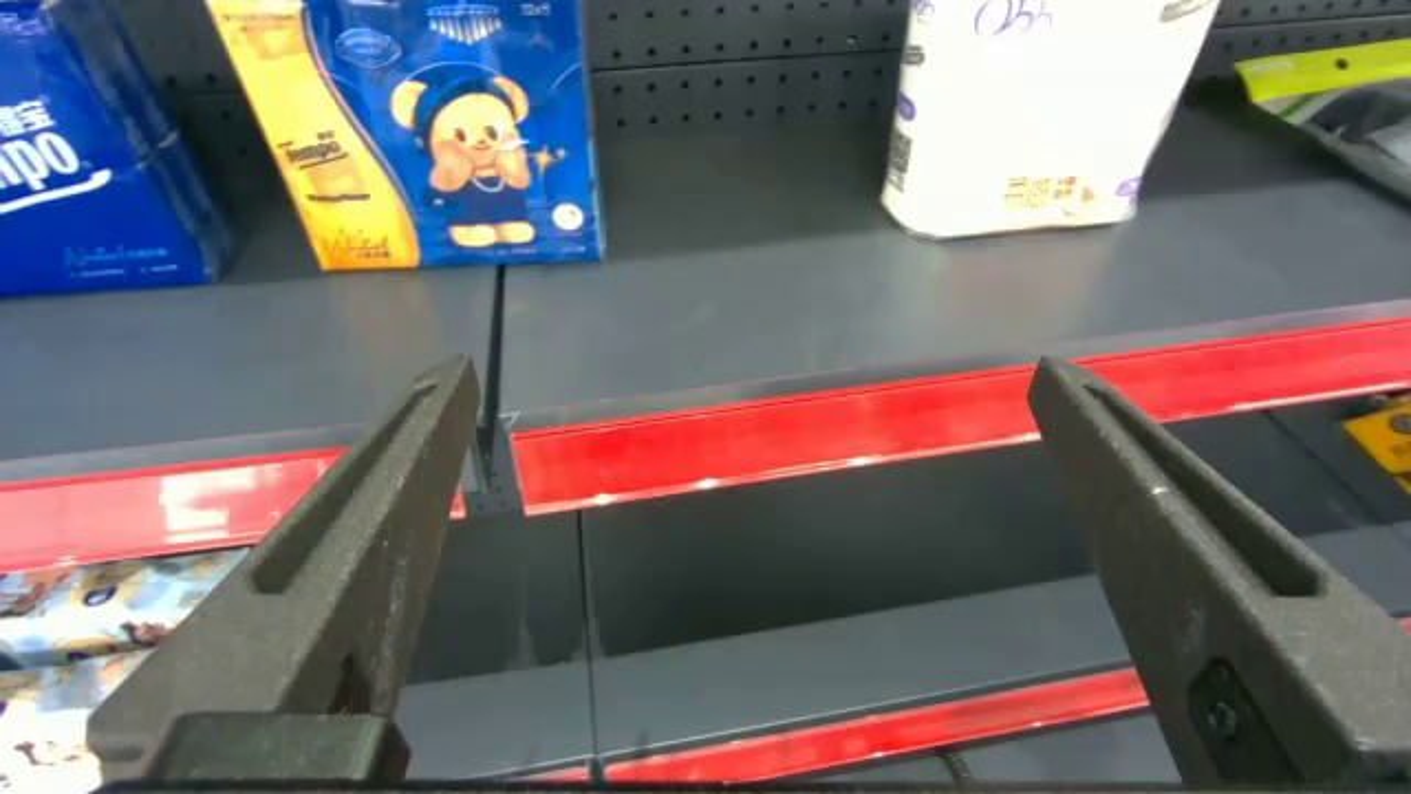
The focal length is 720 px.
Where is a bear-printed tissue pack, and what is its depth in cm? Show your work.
Position in the image: (419, 95)
Edge pixels: (265, 134), (589, 134)
Size in the image = 589 − 265 = 324 px
Real size ≈ 15.8 cm
Distance = focal length × real size ÷ size in the image = 720 × 15.8 ÷ 324 = 35.1 cm
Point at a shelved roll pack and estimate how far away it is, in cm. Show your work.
Position in the image: (1041, 78)
Edge pixels: (896, 119), (1167, 119)
Size in the image = 1167 − 896 = 271 px
Real size ≈ 15.2 cm
Distance = focal length × real size ÷ size in the image = 720 × 15.2 ÷ 271 = 40.4 cm
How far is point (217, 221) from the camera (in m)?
0.414
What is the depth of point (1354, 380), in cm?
38.4
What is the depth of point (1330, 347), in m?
0.374
